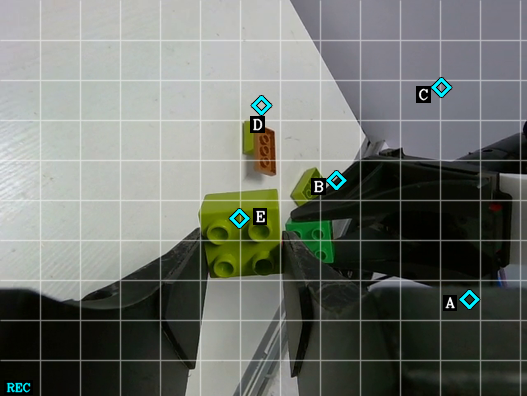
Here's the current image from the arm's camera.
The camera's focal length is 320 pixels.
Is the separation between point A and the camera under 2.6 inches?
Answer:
yep
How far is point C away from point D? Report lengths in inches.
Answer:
~15.7 inches
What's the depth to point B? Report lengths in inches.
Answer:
~10.3 inches
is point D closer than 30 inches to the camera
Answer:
yep
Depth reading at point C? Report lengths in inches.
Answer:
~25.0 inches
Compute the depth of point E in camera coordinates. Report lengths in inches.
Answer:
~4.9 inches
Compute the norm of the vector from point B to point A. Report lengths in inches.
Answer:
~9.2 inches
